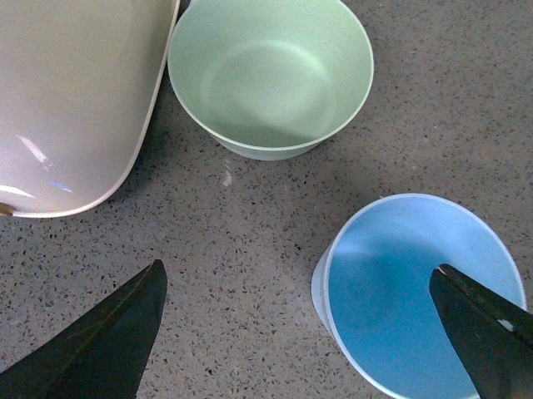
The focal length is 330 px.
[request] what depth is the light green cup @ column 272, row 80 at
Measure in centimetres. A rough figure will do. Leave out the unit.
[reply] 24
